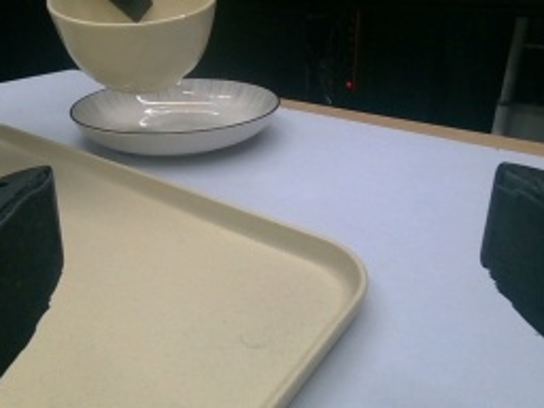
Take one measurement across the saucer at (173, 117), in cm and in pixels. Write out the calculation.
True span ≈ 16.6 cm
Edges: (71, 116), (270, 116)
Apparent span = 270 - 71 = 199 px
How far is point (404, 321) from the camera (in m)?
0.190
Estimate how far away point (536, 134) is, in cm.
150.8
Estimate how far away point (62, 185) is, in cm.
31.1
